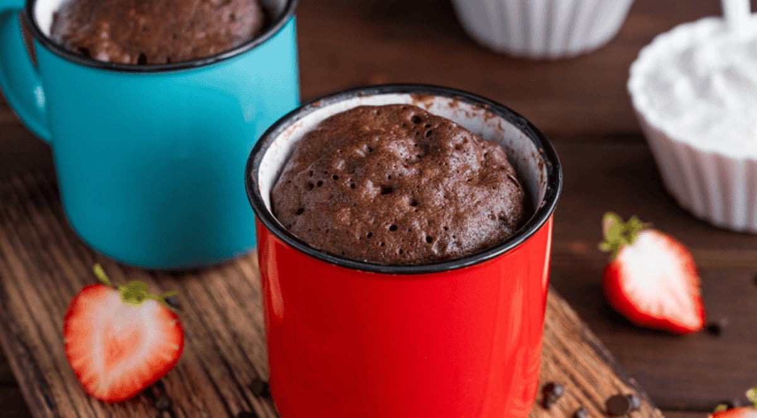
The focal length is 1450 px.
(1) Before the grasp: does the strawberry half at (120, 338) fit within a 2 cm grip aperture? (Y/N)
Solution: N
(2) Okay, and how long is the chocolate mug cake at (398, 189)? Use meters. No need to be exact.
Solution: Probably 0.06 m.
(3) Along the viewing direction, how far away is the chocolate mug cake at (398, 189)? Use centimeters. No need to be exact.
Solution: Depth: 36 cm.
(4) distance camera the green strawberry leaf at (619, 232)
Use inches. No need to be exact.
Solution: 18 in or so.
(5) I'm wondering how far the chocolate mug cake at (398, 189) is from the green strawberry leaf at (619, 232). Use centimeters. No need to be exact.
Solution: Somewhere around 11 cm.
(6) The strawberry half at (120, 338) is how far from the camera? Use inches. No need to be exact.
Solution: Close to 16 in.
